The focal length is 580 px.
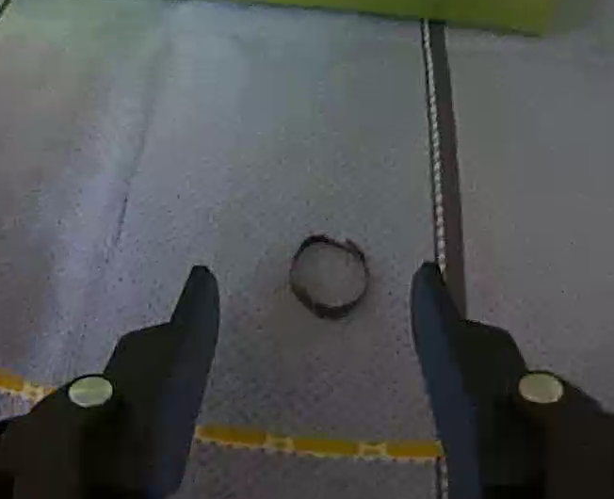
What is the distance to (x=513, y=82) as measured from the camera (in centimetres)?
16.8

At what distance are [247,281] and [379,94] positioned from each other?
0.07 m

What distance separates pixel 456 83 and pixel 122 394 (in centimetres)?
13.5

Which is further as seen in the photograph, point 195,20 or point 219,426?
point 195,20

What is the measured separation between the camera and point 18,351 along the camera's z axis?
0.458 ft

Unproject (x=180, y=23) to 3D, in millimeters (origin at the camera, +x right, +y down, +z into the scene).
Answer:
(-44, -76, 184)

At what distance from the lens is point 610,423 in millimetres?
73

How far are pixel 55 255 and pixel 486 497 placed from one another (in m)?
0.13

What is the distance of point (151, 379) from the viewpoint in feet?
0.28

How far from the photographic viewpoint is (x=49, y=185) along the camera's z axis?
0.16 metres

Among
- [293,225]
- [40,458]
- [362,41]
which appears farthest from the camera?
[362,41]

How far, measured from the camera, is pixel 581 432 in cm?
7.2

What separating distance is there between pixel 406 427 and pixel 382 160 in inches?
2.88

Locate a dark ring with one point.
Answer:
[328, 277]

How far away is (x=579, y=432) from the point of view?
2.83 inches

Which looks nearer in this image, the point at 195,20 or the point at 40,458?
the point at 40,458

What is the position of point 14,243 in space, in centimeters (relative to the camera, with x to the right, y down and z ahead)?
(-8.4, 0.1, 15.3)

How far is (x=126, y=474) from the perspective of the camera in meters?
0.07
